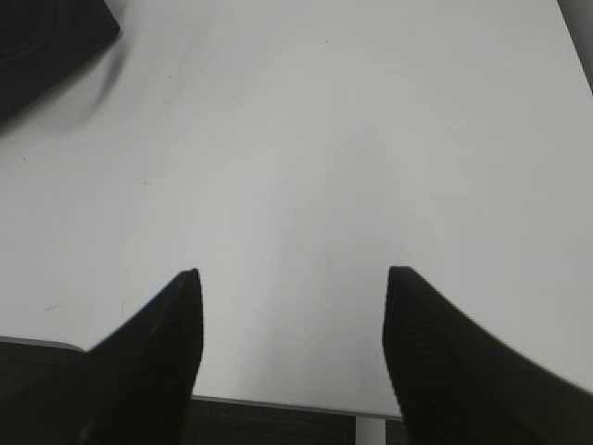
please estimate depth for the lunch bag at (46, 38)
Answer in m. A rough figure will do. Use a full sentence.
The lunch bag at (46, 38) appears at a camera distance of 0.37 metres.

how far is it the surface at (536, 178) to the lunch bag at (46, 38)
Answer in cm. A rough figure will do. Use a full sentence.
The direct distance between the surface at (536, 178) and the lunch bag at (46, 38) works out to 44 centimetres.

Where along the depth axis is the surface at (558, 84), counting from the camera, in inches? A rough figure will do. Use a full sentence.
The range from the camera to the surface at (558, 84) is 19 inches.

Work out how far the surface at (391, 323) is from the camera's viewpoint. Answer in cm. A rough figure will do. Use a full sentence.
The surface at (391, 323) appears at a camera distance of 11 centimetres.

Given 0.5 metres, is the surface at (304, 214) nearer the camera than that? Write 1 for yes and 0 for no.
1

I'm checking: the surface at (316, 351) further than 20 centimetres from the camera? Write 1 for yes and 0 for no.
1

